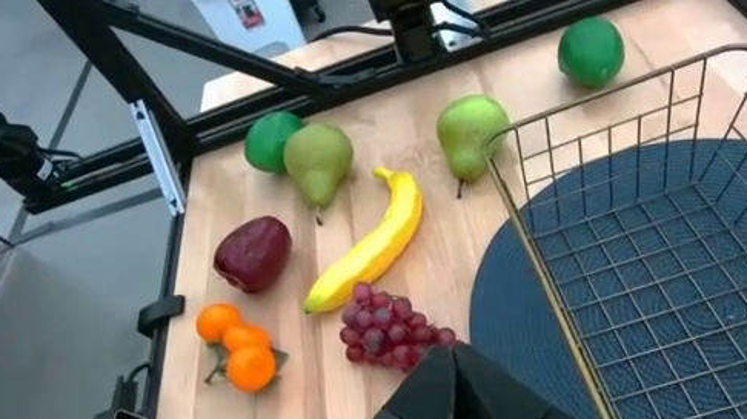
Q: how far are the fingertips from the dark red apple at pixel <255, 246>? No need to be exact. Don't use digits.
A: four hundred thirty-five millimetres
